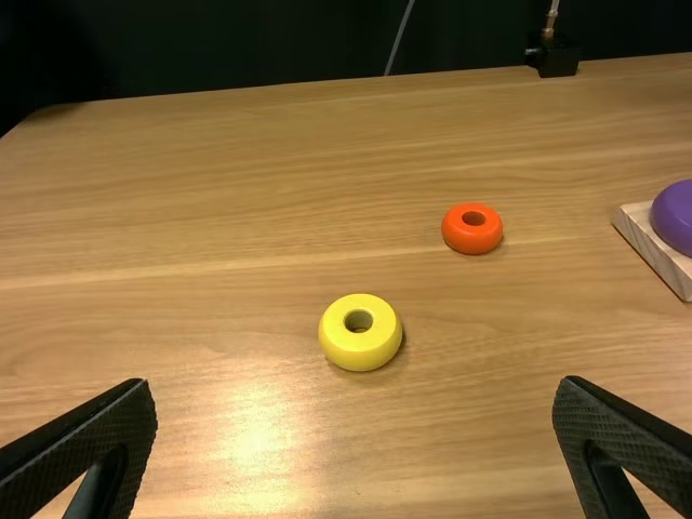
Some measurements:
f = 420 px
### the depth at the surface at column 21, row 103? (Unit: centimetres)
54.7 cm.

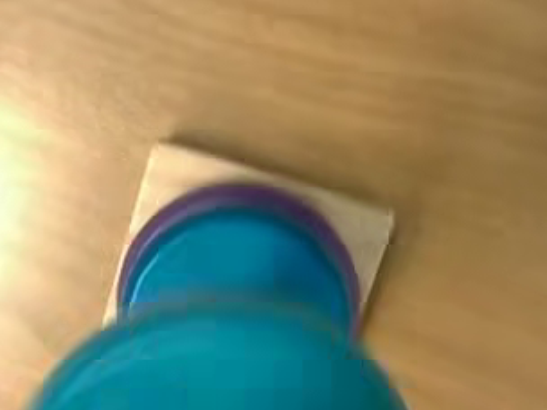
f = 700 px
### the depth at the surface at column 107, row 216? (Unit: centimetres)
24.9 cm.

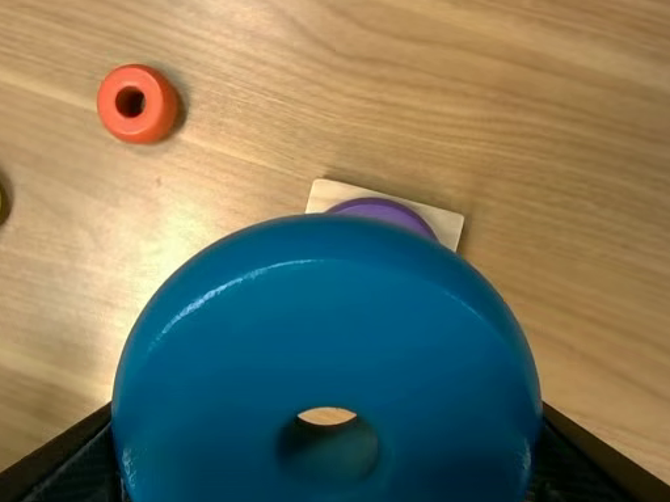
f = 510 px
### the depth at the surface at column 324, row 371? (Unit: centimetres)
6.9 cm.

